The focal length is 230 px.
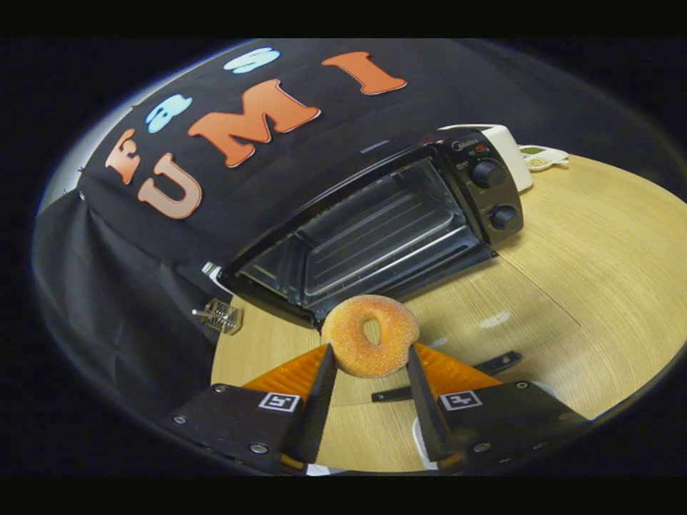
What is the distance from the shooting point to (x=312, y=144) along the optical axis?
24.74 inches

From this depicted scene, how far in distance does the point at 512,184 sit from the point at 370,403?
13.30 inches

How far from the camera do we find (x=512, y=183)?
0.655 ft

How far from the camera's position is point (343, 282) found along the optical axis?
1.126 feet

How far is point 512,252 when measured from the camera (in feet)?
0.83

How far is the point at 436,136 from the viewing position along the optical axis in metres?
0.20

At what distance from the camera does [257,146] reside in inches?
24.03

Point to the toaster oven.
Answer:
[373, 228]

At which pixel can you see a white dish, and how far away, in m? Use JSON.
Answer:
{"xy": [542, 157], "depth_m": 0.320}

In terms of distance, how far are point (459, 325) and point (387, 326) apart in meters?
0.14

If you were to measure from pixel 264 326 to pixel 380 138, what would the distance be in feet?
2.25

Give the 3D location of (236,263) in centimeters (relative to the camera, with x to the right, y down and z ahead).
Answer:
(-13.3, 0.7, 26.8)

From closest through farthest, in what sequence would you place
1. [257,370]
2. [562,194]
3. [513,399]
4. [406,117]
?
[513,399]
[562,194]
[257,370]
[406,117]

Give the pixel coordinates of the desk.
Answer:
(610, 286)

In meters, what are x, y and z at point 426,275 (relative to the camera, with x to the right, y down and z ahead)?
(0.104, 0.026, 0.283)

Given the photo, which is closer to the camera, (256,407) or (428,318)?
(256,407)

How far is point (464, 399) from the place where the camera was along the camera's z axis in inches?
2.47

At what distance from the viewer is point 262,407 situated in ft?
0.21

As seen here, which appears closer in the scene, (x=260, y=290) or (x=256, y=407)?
(x=256, y=407)

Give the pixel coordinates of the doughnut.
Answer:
(371, 336)

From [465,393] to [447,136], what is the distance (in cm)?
23.7
